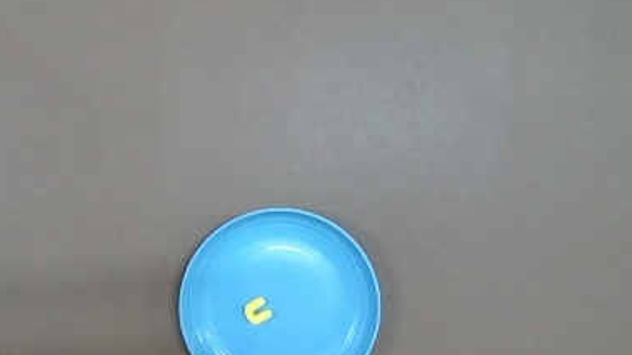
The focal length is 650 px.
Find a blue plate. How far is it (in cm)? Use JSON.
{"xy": [279, 307], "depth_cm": 65.2}
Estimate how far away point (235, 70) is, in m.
0.637
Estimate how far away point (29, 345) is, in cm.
67.3
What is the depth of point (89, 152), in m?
0.651
